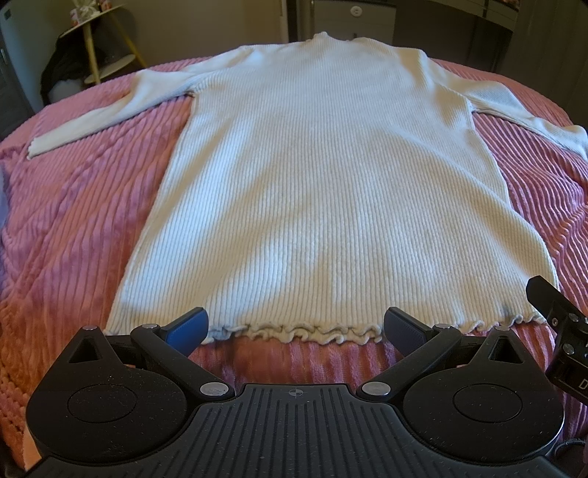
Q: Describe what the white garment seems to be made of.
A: It seems to be made of ribbed knit fabric.
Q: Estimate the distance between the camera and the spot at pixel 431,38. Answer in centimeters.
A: 134.1 cm.
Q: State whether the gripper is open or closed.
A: The gripper is open.
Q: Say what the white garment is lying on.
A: The white garment is lying on a pinkish-red ribbed cover.
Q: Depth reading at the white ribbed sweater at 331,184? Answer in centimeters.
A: 23.0 cm.
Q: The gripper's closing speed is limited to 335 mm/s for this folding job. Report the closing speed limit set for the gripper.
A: 335 mm/s
